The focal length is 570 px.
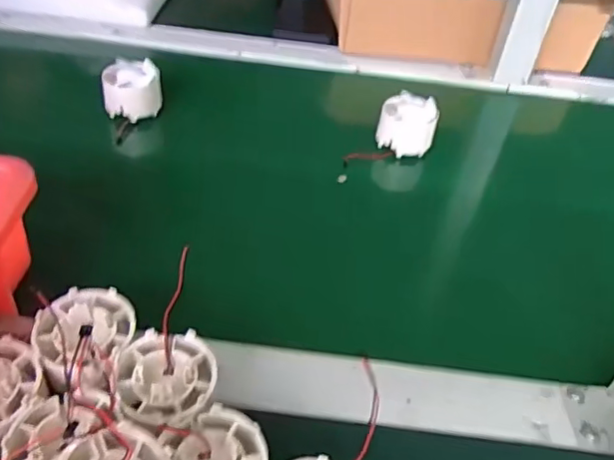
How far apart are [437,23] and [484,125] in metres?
0.138

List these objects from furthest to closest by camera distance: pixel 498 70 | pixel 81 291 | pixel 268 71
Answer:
pixel 268 71
pixel 498 70
pixel 81 291

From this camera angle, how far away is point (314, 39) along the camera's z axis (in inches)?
27.66

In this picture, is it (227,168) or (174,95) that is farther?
(227,168)

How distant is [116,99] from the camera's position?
1.707 feet

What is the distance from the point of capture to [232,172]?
2.584ft

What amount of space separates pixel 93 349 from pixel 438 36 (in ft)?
1.834

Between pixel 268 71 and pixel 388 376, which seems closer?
pixel 388 376

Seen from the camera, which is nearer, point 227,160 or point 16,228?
point 16,228

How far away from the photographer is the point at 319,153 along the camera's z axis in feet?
2.731

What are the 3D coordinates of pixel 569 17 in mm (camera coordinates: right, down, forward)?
(314, -255, 677)

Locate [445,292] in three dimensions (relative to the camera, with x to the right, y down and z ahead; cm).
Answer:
(20.8, 9.4, 85.8)

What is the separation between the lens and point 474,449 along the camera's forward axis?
0.319 m

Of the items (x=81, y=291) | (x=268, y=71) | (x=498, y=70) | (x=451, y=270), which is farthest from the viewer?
(x=451, y=270)

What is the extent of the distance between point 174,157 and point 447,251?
41.0 cm

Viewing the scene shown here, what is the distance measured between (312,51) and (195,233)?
0.969ft

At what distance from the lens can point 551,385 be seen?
34.9 cm

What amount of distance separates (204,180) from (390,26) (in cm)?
31.3

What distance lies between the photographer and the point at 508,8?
0.640m

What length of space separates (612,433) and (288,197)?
573 millimetres

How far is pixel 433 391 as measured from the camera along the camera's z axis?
33.9 centimetres

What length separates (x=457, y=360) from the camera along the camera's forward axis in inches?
34.27

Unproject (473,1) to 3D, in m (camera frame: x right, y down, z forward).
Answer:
(0.196, -0.269, 0.663)
